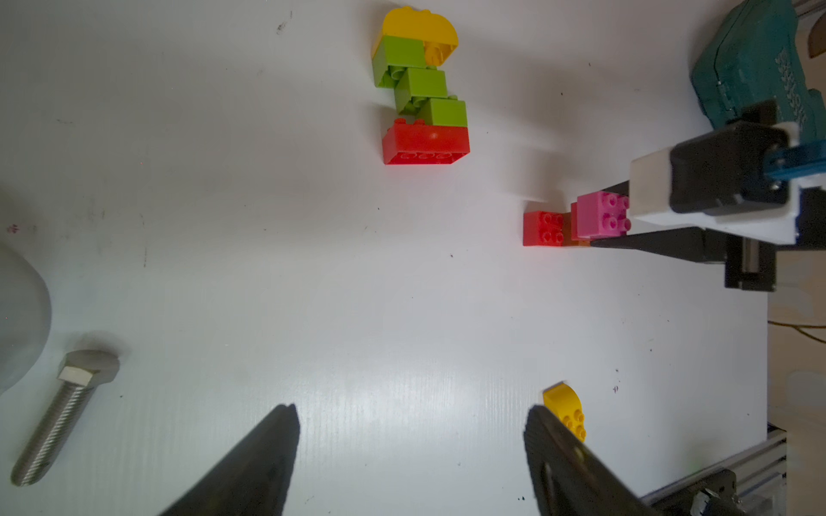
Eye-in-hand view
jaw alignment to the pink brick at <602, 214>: 16cm right and 1cm up
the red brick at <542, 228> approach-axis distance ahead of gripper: 20cm
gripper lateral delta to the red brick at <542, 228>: 13cm right
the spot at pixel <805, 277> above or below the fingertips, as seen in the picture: above
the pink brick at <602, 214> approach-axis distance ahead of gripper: 17cm
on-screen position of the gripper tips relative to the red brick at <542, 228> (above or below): below
